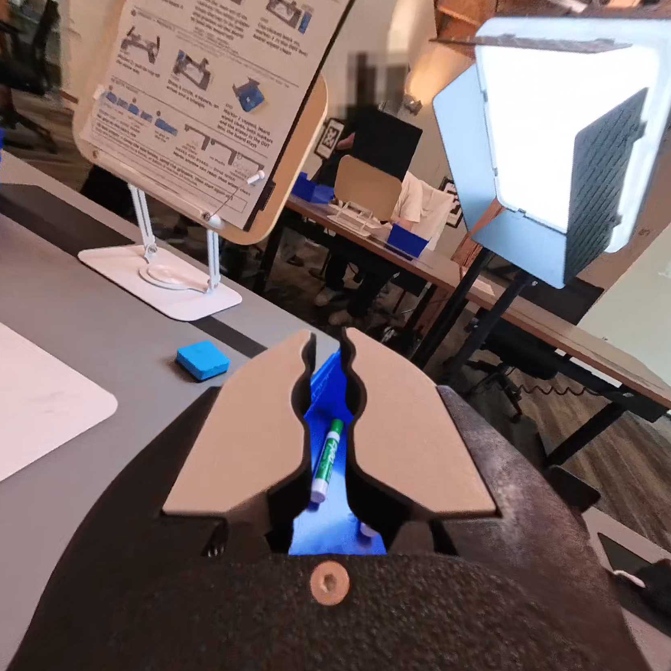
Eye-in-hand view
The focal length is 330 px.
- I need the actual distance from the surface at (37, 305) to the surface at (534, 518), not the on-screen one.
a. 859 mm
b. 534 mm
- b. 534 mm
- Along the viewing direction, how far away is the surface at (37, 305)?
a. 401 mm
b. 829 mm
c. 194 mm
- a. 401 mm
- Camera-to-surface at (611, 338) range?
a. 7179 mm
b. 4105 mm
- b. 4105 mm
